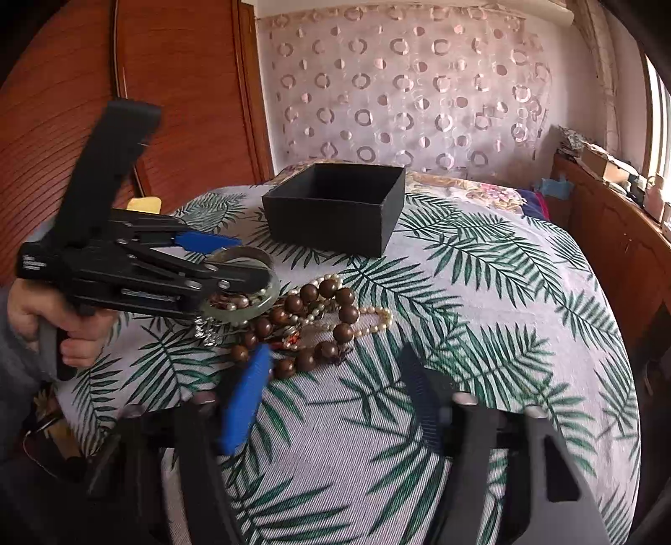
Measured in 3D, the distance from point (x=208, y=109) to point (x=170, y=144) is 275 mm.
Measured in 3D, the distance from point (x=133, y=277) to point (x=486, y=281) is 261 mm.
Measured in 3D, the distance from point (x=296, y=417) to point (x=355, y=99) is 2176 mm.
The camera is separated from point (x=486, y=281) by 209 mm.
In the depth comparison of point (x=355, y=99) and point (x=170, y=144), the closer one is point (x=170, y=144).
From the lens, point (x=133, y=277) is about 94 mm away.
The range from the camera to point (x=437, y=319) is 184 mm.
